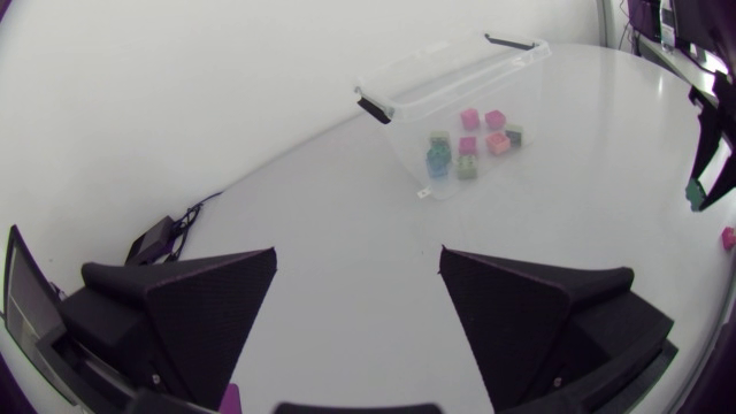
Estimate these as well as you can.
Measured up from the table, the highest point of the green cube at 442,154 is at 99 mm.
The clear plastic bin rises 177 mm from the table.
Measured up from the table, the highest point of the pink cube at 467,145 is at 88 mm.
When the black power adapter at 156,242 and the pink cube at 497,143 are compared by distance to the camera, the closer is the pink cube.
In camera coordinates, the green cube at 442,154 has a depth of 320 mm.
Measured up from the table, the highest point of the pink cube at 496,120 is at 107 mm.
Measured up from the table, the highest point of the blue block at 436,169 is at 76 mm.
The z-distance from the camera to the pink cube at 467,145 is 325 mm.
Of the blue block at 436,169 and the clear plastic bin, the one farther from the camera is the blue block.
